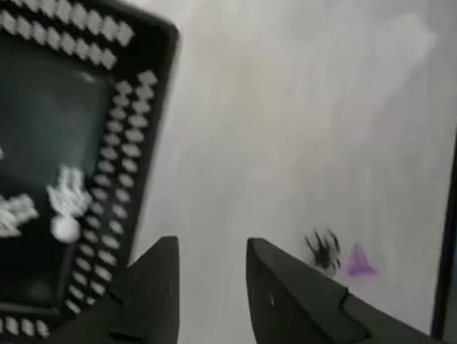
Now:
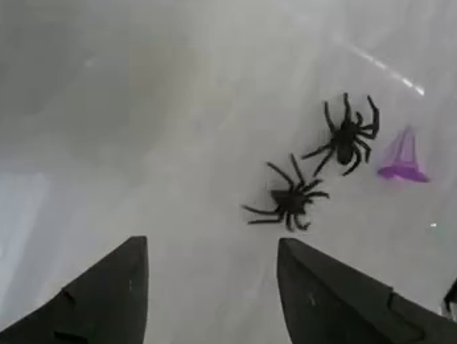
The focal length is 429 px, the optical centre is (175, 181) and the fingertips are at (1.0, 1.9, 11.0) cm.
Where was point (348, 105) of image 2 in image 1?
[318, 237]
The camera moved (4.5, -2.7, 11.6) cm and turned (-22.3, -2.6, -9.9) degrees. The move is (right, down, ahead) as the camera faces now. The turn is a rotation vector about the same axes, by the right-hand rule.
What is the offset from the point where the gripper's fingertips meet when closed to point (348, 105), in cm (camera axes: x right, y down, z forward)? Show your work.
Match in image 1: (318, 237)
Lens distortion: small, but the shift is too small to rely on once the turn is undone
Depth ~ 15.8 cm
Right of the camera = (x - centre x) * depth / focal length = (348 - 175) * 15.8 / 429 = 6.4 cm
Down from the camera = (y - centre y) * depth / focal length = (105 - 181) * 15.8 / 429 = -2.8 cm
From the fingertips = (right, down, depth) - fingertips = (6.4, -2.8, 15.8) - (1.0, 1.9, 11.0) = (5.4, -4.7, 4.8) cm
Between the fingers? no
